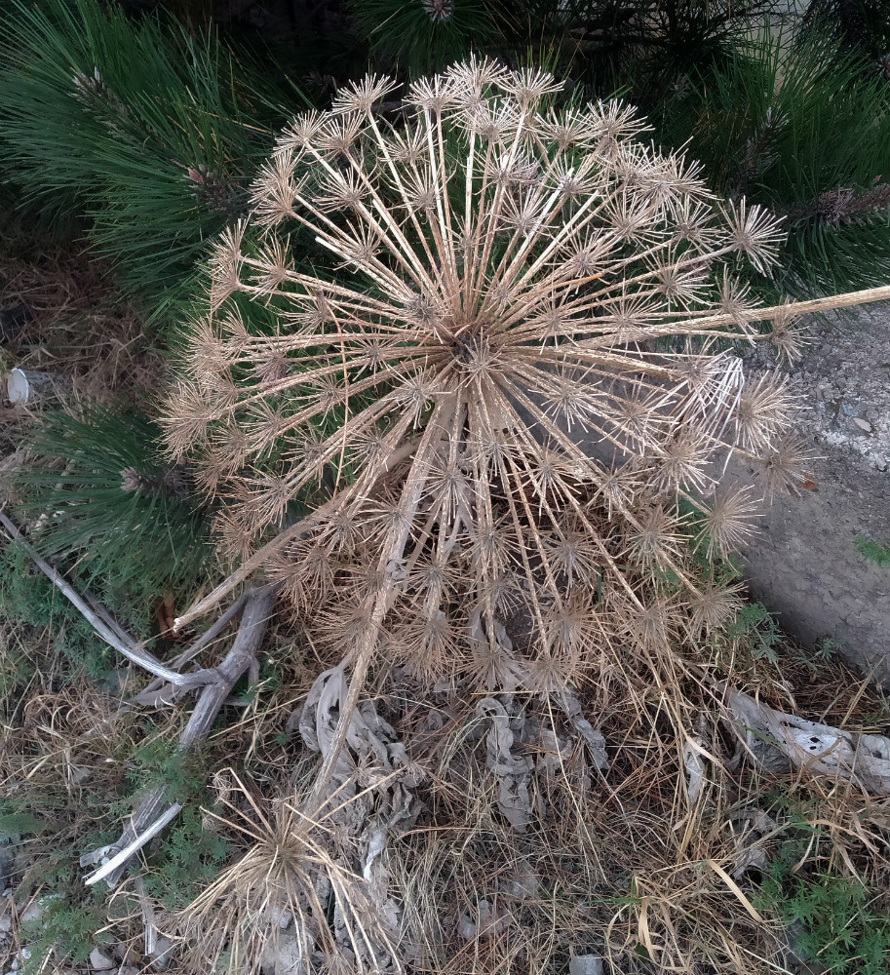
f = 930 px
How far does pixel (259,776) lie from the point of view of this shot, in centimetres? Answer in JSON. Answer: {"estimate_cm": 102.6}
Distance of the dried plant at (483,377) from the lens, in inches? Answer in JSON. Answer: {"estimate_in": 25.1}
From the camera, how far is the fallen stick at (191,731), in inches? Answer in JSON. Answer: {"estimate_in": 39.1}
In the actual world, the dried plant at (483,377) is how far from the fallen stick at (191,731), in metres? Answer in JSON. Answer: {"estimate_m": 0.573}
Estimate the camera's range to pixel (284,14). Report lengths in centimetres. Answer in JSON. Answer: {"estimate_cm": 115.3}
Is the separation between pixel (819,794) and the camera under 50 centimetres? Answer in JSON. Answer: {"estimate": false}
